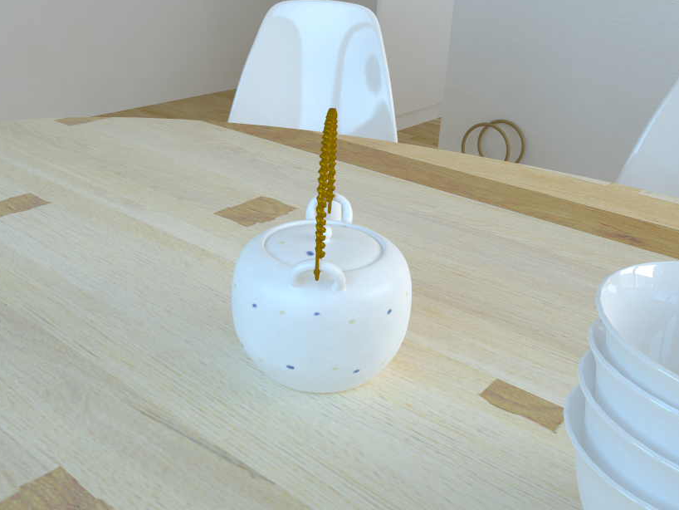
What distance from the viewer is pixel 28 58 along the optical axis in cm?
360

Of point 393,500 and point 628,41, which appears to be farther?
point 628,41

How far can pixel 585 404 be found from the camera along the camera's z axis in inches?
17.5

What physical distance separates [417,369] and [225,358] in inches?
6.4

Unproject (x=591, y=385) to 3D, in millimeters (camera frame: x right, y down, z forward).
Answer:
(150, 77, 450)

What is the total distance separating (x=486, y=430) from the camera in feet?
1.84

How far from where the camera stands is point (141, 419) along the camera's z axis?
545mm

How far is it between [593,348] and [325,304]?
0.62 ft

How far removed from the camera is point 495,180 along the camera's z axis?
1.09m

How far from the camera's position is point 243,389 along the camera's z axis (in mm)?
587

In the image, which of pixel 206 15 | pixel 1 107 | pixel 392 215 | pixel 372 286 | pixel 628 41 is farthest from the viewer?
pixel 206 15

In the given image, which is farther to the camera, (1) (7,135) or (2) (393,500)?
(1) (7,135)

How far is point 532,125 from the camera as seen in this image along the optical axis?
237cm

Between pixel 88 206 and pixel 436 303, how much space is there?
0.46m

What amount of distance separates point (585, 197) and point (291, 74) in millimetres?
879

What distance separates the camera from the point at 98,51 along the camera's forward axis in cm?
391

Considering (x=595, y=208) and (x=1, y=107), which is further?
(x=1, y=107)

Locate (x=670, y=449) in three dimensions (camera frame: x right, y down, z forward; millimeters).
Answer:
(164, 96, 380)

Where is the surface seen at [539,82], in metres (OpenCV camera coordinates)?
(0.63, -0.54, 2.30)

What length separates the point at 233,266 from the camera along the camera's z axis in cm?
78

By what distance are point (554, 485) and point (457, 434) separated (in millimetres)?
75

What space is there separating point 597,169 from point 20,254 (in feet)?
6.24

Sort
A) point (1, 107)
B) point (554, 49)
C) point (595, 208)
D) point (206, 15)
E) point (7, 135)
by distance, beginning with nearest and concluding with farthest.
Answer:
point (595, 208) → point (7, 135) → point (554, 49) → point (1, 107) → point (206, 15)
